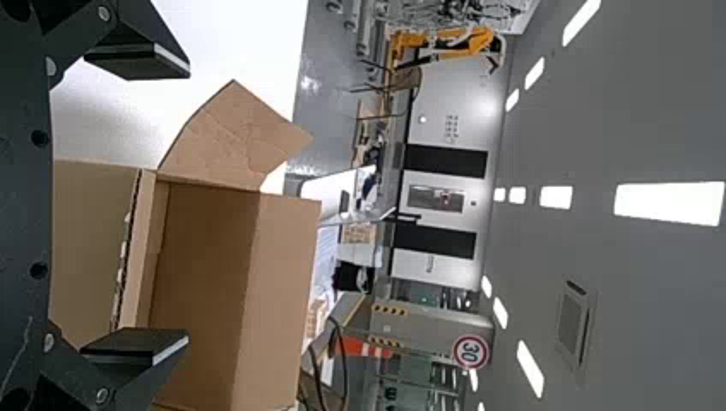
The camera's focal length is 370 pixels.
How far apart are the spot at pixel (649,220) and the open brown cardboard carton seen at (206,257) in real space, point to point? Use a full sentence. The 3D distance between the spot at pixel (649,220) and the open brown cardboard carton seen at (206,257) comes to 3.44 m.
Depth of the spot at pixel (427,393) from the viewer? Use a full sentence. The depth of the spot at pixel (427,393) is 11.49 m.
Which one is closer up, the spot at pixel (665,45) or the open brown cardboard carton seen at (206,257)? Use a full sentence. Out of the spot at pixel (665,45) and the open brown cardboard carton seen at (206,257), closest to the camera is the open brown cardboard carton seen at (206,257).
